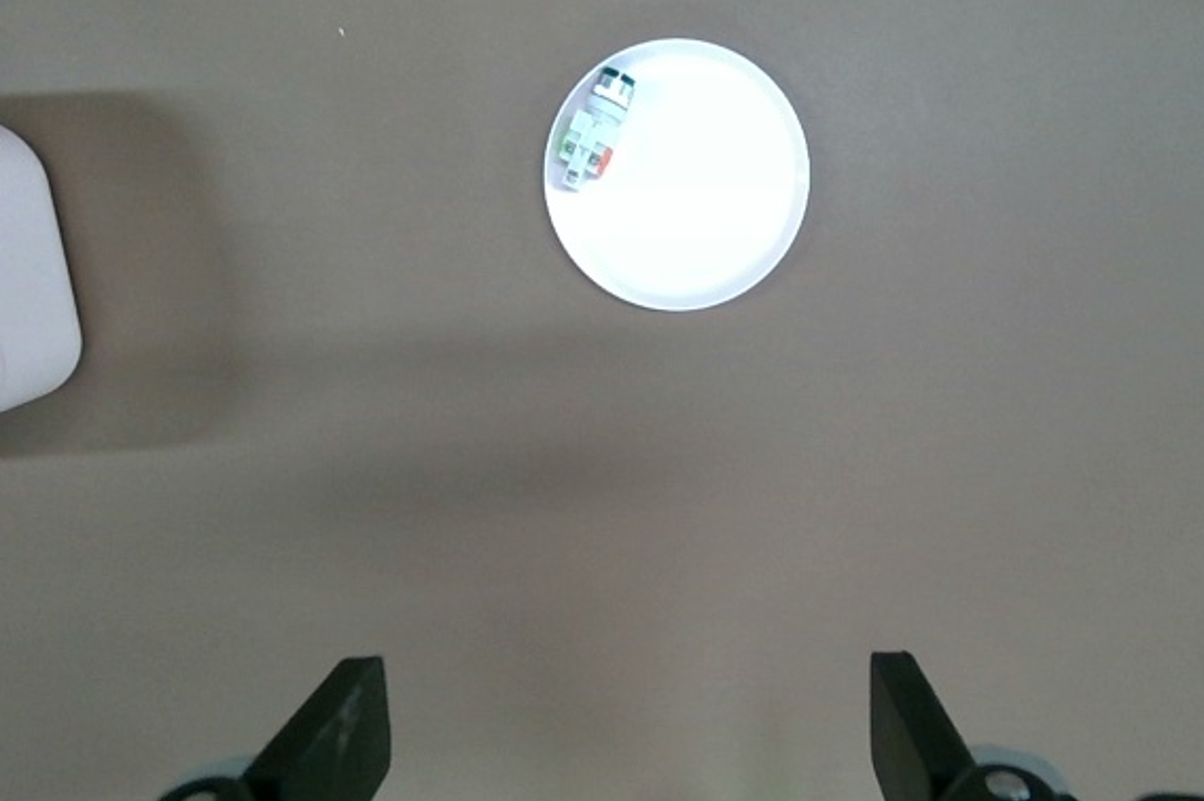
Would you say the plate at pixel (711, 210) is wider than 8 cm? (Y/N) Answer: Y
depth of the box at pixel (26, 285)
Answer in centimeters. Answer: That's 54.3 cm.
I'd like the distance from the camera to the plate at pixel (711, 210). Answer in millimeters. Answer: Approximately 587 mm.
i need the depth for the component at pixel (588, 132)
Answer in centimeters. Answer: Looks like 54.3 cm.
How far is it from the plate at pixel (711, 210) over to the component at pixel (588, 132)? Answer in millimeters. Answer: 104 mm
